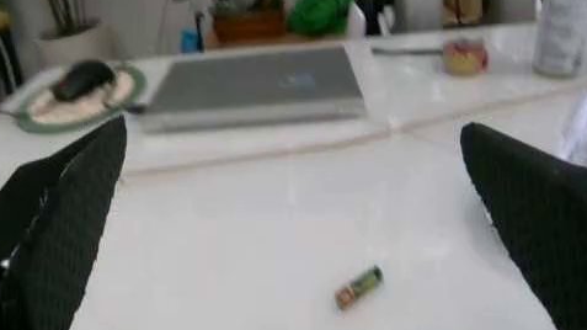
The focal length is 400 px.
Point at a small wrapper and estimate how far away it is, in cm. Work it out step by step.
Pixel: (359, 286)
Endpoints: (336, 304), (380, 269)
Apparent span = sqrt((380 - 336)**2 + (304 - 269)**2) = 56 px
Real span ~ 4.6 cm
Distance = focal length * real span / apparent span = 400 * 4.6 / 56 = 32.9 cm
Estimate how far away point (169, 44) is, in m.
2.45
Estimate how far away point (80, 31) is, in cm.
230.0
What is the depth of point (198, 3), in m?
1.86
